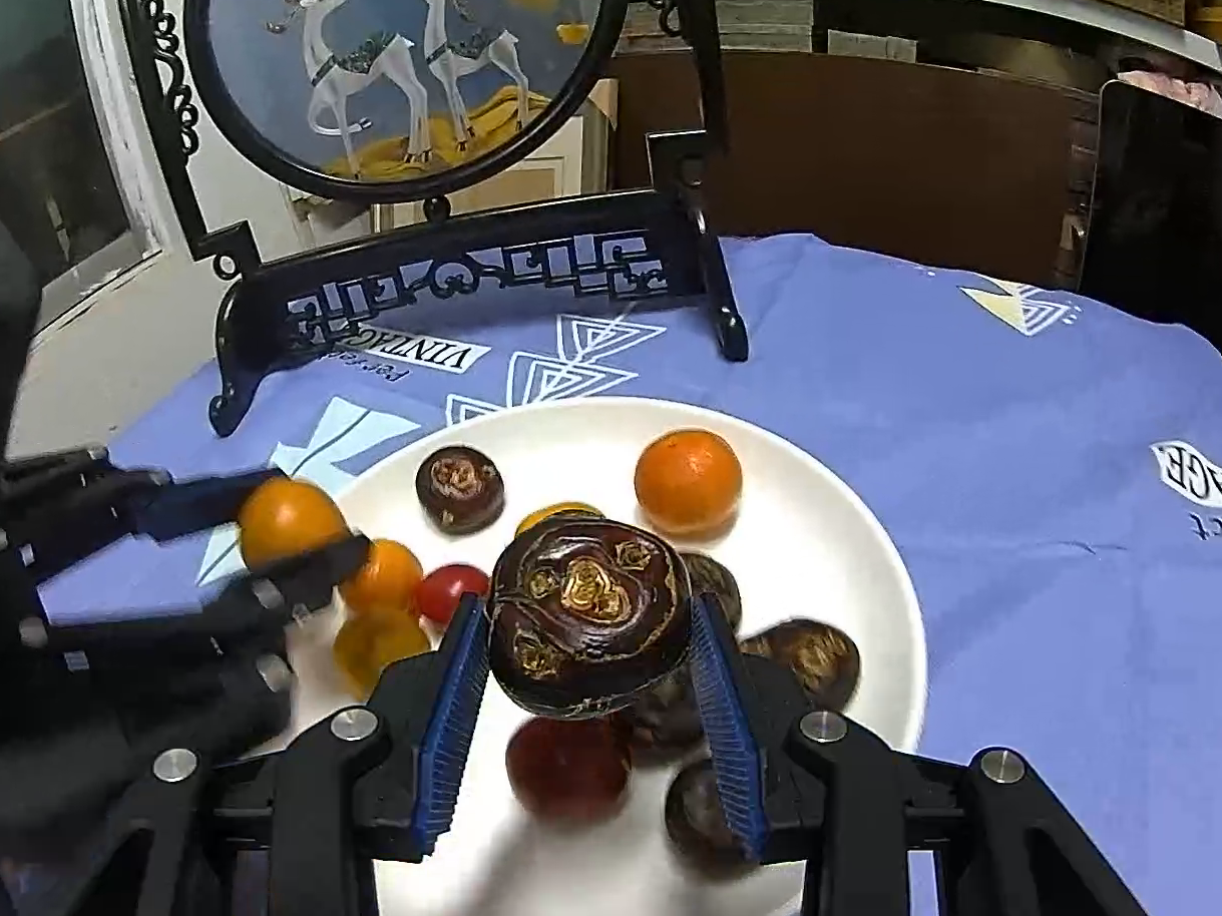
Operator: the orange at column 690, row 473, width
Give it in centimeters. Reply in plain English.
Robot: 4.4 centimeters
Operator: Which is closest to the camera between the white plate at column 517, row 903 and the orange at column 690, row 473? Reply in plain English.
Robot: The white plate, by the look of it.
